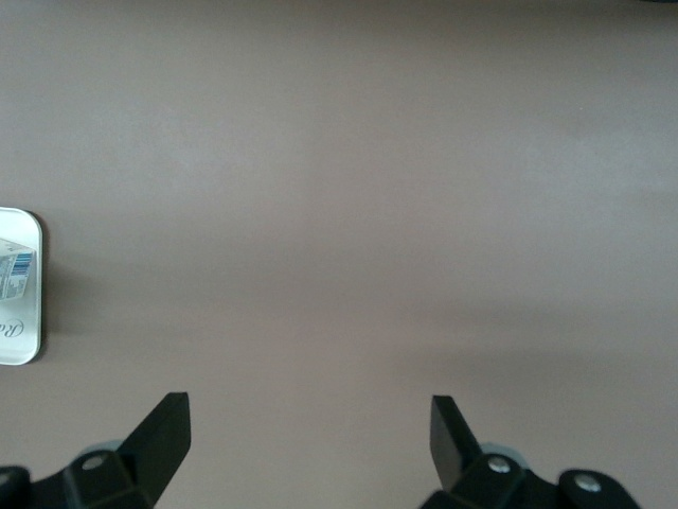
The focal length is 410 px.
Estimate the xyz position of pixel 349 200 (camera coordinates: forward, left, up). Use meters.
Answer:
(0.555, -0.010, 0.074)

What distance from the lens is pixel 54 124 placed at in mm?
546

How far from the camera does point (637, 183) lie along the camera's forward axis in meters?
0.549

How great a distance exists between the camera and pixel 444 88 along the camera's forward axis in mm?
537

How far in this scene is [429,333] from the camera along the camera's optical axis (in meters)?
0.574

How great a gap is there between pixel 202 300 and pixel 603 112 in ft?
1.962

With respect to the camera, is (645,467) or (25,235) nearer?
(25,235)

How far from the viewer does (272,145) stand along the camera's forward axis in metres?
0.547

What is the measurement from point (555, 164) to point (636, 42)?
0.183m

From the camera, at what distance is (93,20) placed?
531 mm

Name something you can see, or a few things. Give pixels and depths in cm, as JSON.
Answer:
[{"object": "tray", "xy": [21, 339], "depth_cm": 57.0}]

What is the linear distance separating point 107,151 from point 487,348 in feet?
1.934

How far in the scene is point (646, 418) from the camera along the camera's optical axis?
58.5 centimetres

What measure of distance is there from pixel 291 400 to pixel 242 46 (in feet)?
1.601

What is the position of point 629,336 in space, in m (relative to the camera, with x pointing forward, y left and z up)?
(0.572, -0.406, -0.114)

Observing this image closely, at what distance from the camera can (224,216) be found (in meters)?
0.558

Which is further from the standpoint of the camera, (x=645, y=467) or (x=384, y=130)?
(x=645, y=467)
